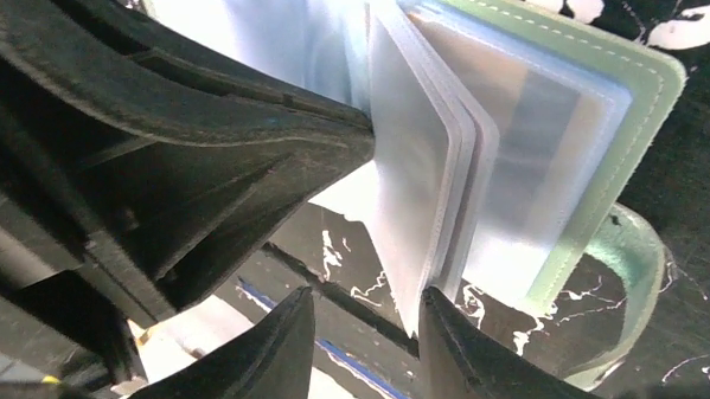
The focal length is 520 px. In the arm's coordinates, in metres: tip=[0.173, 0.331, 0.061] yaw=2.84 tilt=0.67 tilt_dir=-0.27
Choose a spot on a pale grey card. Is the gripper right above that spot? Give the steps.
Pale grey card: at (543, 134)
Where the gripper would land: (402, 251)
Offset right in the picture ~ 0.024 m
Offset up in the picture ~ 0.046 m
Picture right, in the arm's axes = (cos(yaw), sin(yaw)) = (cos(2.84), sin(2.84)) = (-0.955, 0.297)
Picture up, in the arm's axes = (-sin(yaw), cos(yaw)) = (-0.297, -0.955)
Move = offset right * picture right + offset up * picture up = 0.024 * (-0.955, 0.297) + 0.046 * (-0.297, -0.955) = (-0.037, -0.037) m
Target = tip + move = (0.173, 0.331) + (-0.037, -0.037) = (0.136, 0.294) m
Distance to move = sqrt((-0.037)**2 + (-0.037)**2) = 0.052 m
Lined up (within 0.02 m)? 0.052 >= 0.02, so no
